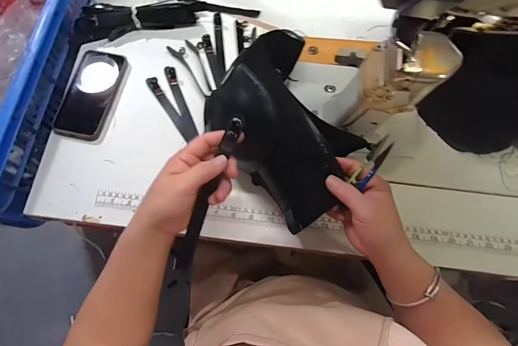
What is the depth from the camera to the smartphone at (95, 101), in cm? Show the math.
Opposite edges: (108, 53), (73, 138)
Real size parallel to the image plane: about 15.0 cm
Size in pixels = sqrt((108 - 73)^2 + (138 - 53)^2) = 92 px
Focal length: about 300 px
Distance = focal length * real size / size in pixels = 300 * 15.0 / 92 = 48.9 cm
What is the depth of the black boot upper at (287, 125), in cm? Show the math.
Opposite edges: (230, 68), (340, 203)
Real size parallel to the image plane: about 21.3 cm
Size in pixels = sqrt((340 - 230)^2 + (203 - 68)^2) = 174 px
Distance = focal length * real size / size in pixels = 300 * 21.3 / 174 = 36.7 cm
